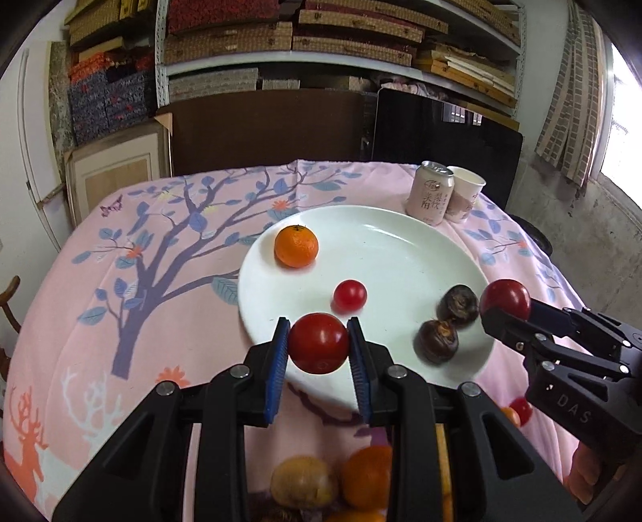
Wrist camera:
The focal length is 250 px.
Operator: Tell me how much more distant the white plate at pixel (401, 257) is than point (352, 292). Roughly is fine. Spell it out.
Robot: eight centimetres
Operator: Which object lies further away from the lens, the pink printed tablecloth at pixel (120, 305) or the red tomato at pixel (318, 342)?
Robot: the pink printed tablecloth
Operator: Please tell me the depth of point (454, 338) as seen from the camera. Roughly is fine. Spell it out.
Robot: eighteen centimetres
Operator: How far does the camera sit from the cherry tomato at pixel (350, 295)? Roughly is fine. Spell it out.
Robot: twenty-one centimetres
Operator: Is it point (331, 210) or point (341, 395) that's closer to the camera?
Robot: point (341, 395)
Operator: From where this photo was taken, how far away is point (185, 288)? Roughly is fine. Spell it out.
Robot: twenty-four centimetres
